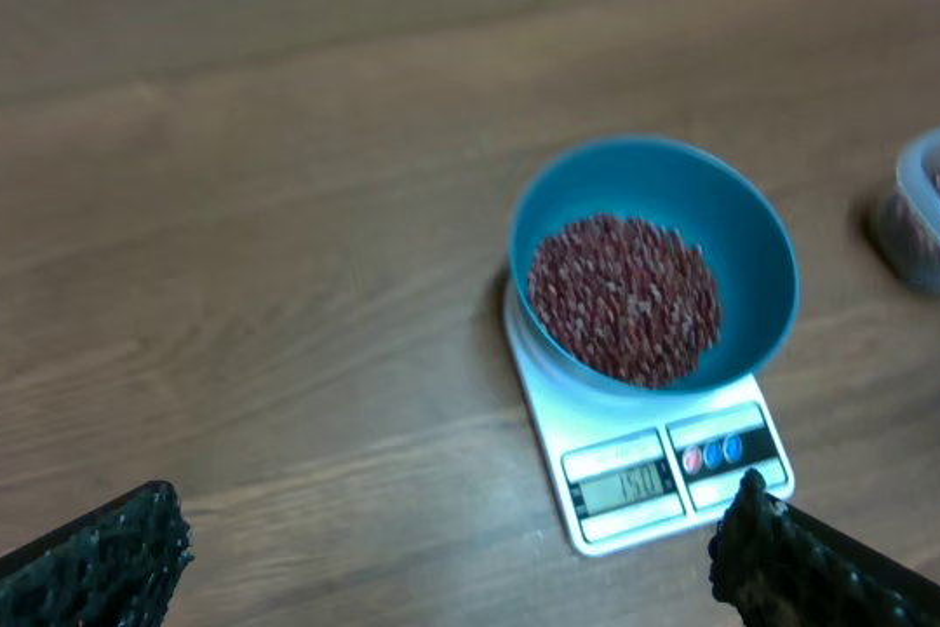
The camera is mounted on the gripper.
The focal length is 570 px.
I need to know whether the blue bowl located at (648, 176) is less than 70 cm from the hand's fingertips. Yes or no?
yes
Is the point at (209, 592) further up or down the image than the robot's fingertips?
down
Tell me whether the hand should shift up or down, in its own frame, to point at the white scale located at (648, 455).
down
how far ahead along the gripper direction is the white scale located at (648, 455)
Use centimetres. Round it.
roughly 21 cm
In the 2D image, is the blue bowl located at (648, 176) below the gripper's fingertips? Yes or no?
no
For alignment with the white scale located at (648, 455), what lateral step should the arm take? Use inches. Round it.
5 in right
